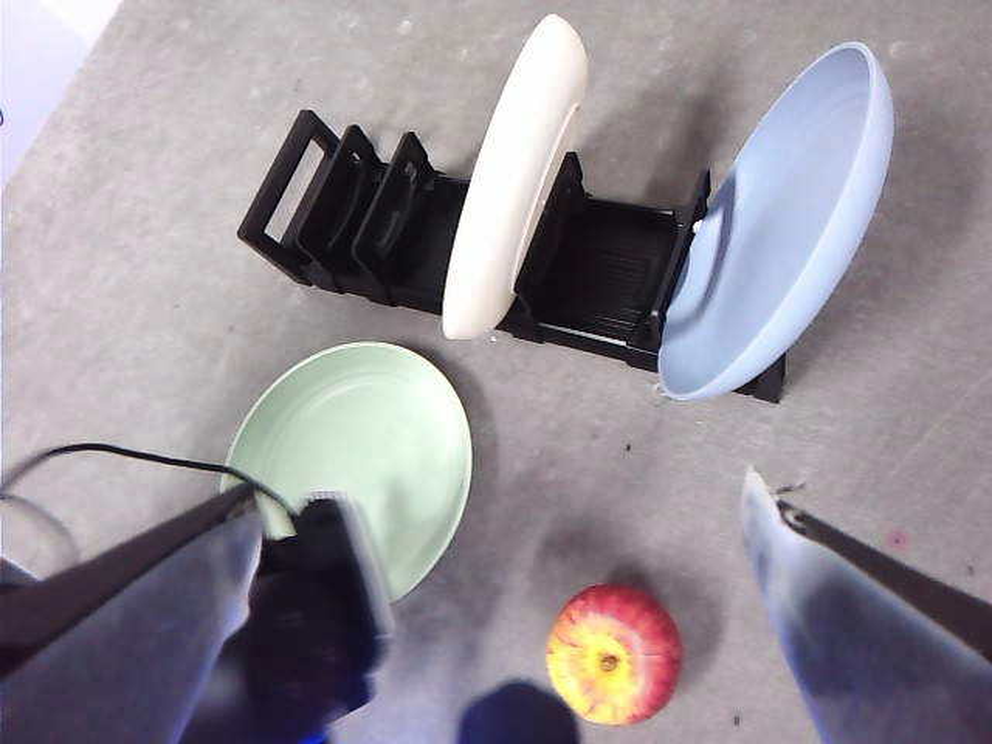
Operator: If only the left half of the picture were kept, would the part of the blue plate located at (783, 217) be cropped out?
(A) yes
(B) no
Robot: (A)
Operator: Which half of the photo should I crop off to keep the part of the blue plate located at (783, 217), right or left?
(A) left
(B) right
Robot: (A)
